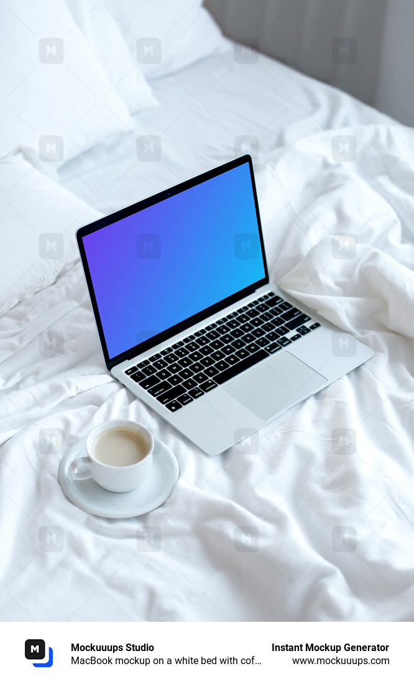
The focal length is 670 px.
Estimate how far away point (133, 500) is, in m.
0.819
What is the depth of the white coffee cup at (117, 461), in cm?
82.2
